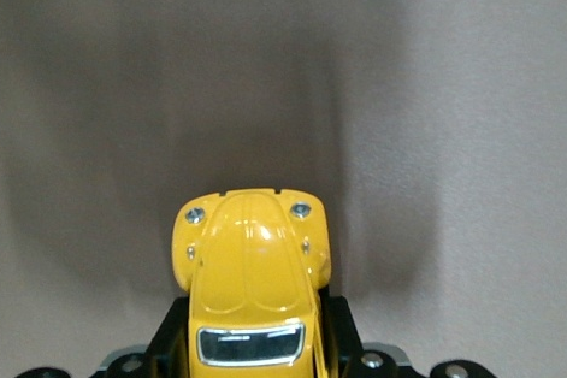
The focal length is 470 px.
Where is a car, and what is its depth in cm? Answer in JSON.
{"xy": [250, 248], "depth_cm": 13.0}
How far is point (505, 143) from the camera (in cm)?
14.5
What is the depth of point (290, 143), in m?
0.151
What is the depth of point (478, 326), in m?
0.156
